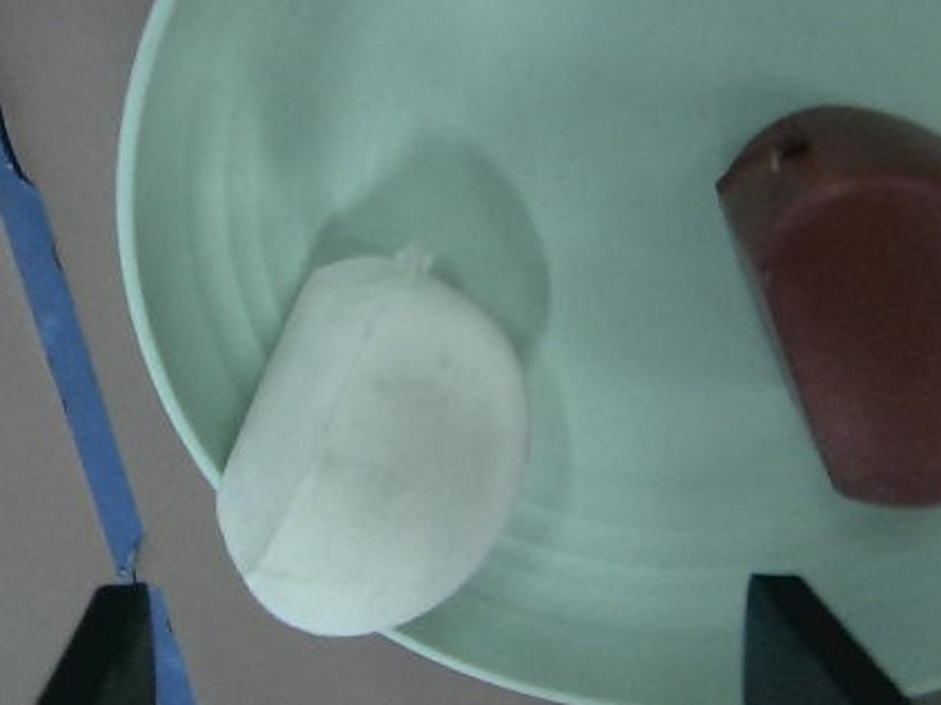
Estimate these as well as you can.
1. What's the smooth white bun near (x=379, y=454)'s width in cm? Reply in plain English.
The smooth white bun near (x=379, y=454): about 5.1 cm.
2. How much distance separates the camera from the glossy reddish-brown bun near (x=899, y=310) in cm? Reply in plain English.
I'd estimate 14.7 cm.
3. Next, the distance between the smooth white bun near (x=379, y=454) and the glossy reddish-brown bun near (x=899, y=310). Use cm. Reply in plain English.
Looks like 8.0 cm.
